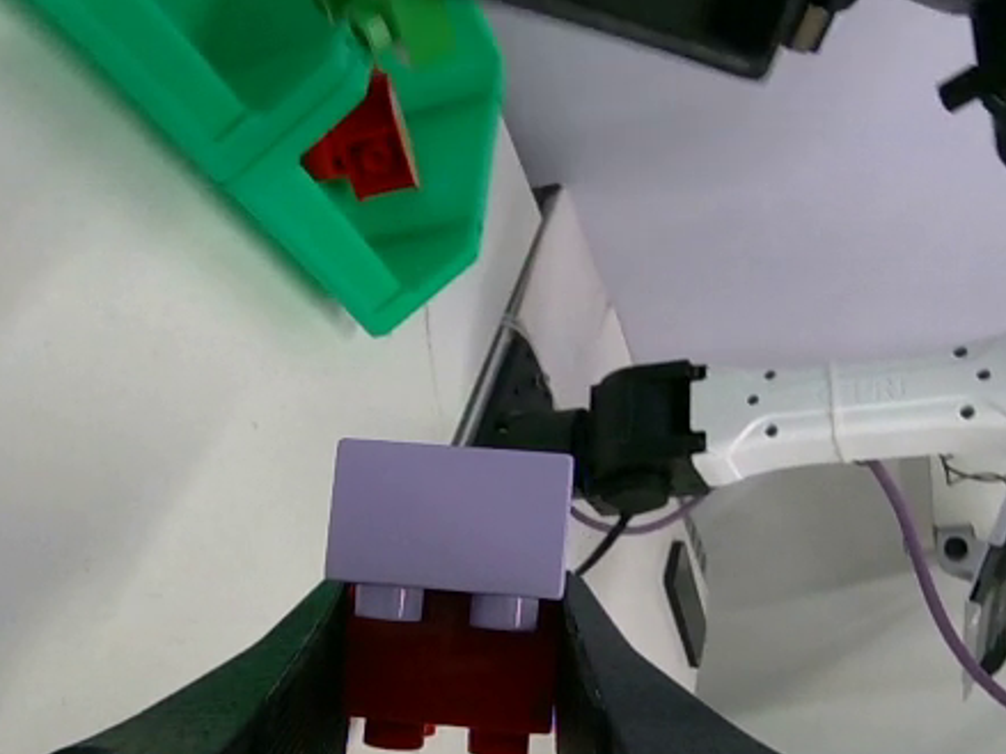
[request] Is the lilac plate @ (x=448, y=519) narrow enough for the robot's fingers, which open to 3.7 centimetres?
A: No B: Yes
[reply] B: Yes
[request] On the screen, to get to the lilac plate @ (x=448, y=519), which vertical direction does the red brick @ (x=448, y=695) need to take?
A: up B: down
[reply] A: up
